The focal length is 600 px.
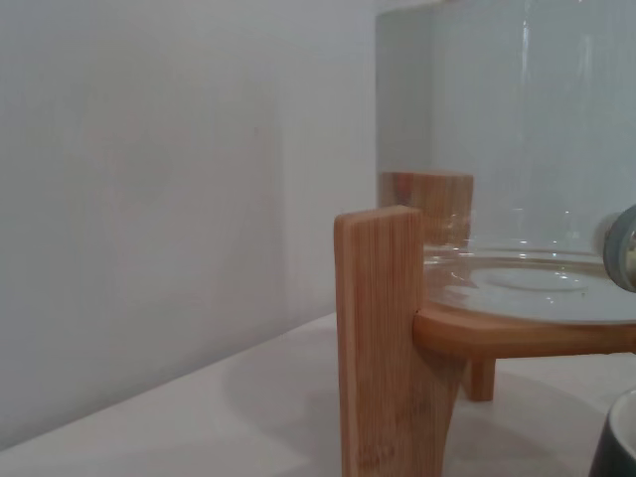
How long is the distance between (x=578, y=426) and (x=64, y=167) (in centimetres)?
32.7

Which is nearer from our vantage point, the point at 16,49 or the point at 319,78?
the point at 16,49

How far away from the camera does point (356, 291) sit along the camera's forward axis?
0.222m

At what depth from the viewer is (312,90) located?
47.4 cm

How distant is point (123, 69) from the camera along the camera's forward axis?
14.34 inches

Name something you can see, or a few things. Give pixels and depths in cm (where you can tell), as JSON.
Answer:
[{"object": "faucet", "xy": [624, 248], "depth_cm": 20.6}, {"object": "cup", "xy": [617, 448]}]

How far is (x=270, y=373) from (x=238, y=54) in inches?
8.72

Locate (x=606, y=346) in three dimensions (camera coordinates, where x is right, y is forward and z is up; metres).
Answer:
(0.107, 0.221, -0.038)

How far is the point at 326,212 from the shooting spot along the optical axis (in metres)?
0.508

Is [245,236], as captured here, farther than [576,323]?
Yes

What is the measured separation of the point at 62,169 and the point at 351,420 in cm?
22.5

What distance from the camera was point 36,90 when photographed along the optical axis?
332 millimetres

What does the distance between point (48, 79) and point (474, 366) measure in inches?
11.70

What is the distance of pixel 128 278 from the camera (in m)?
0.391

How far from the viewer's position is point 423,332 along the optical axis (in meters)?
0.234

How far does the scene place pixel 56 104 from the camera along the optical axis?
0.341m

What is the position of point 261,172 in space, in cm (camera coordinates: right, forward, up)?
(-3.7, 45.2, 5.1)

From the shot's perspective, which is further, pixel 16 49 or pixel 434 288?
pixel 16 49
